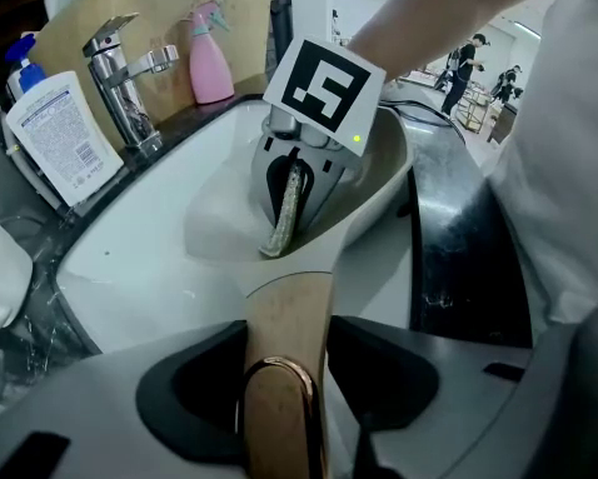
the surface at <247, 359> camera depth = 7.7 centimeters
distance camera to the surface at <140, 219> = 20.3 centimeters
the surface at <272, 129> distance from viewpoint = 14.6 centimeters
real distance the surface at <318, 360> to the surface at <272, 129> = 16.5 centimeters
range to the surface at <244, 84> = 39.1 centimeters
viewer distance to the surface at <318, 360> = 7.0 centimeters
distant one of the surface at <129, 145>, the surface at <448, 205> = the surface at <129, 145>
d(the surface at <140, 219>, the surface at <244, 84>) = 42.9 centimeters
